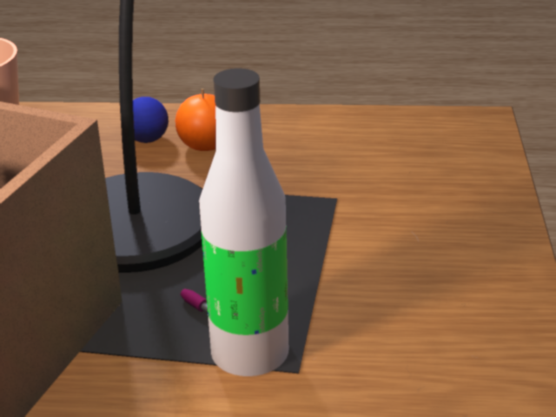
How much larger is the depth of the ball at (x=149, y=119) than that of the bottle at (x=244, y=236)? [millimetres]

approximately 344 millimeters

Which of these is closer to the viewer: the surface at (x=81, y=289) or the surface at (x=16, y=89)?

the surface at (x=81, y=289)

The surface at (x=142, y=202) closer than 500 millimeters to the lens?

no

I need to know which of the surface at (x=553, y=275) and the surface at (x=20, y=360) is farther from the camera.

the surface at (x=553, y=275)

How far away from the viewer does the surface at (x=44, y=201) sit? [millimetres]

approximately 688 millimeters

